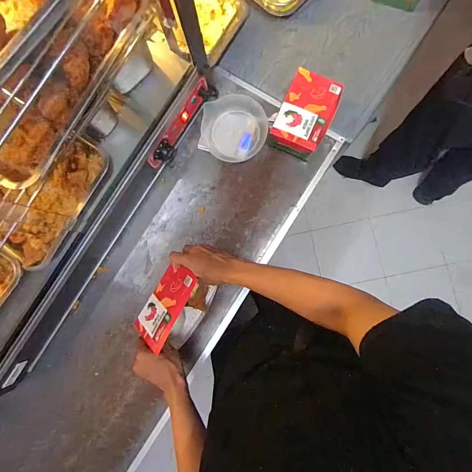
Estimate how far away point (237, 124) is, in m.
0.701
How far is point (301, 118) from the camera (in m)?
0.680
